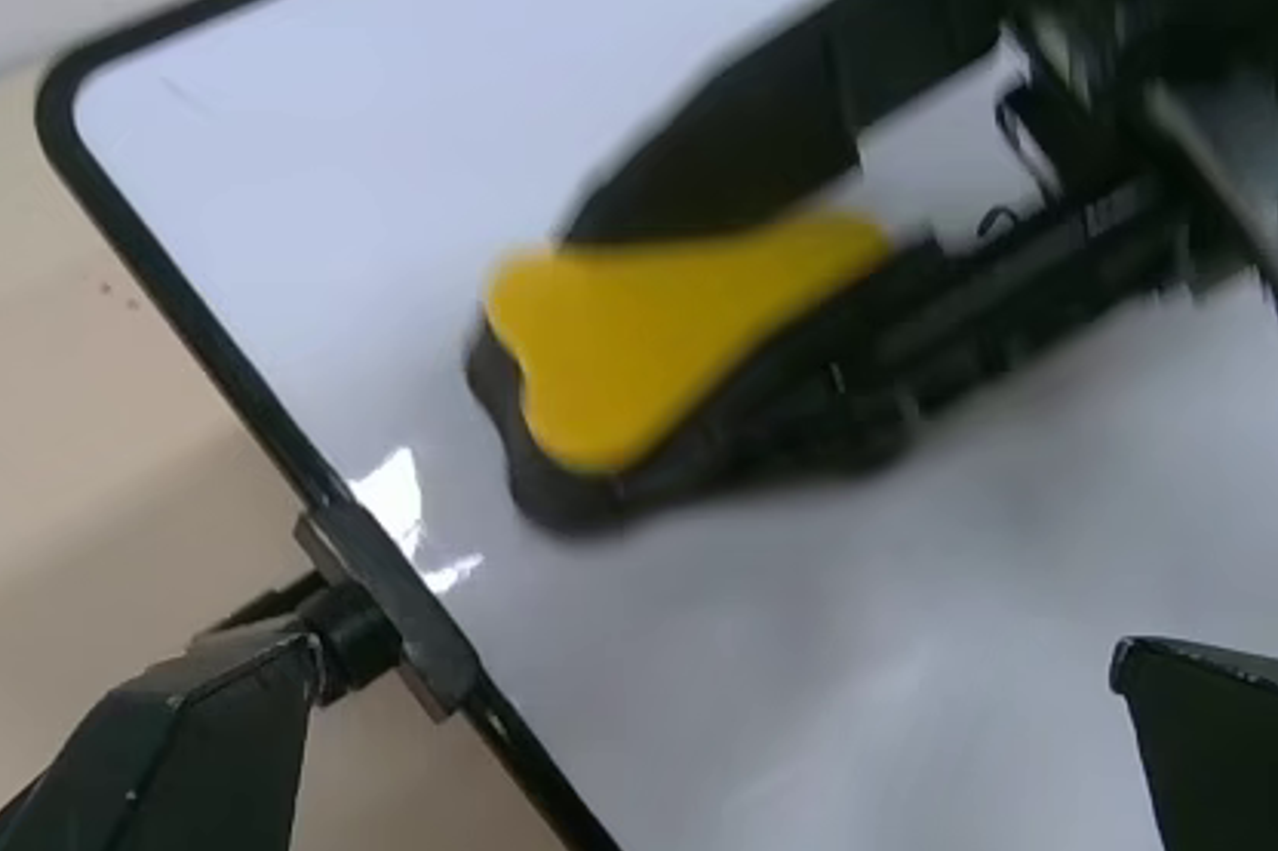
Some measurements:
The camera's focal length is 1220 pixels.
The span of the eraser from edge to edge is 4.6 centimetres.
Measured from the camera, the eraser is 15.7 centimetres away.
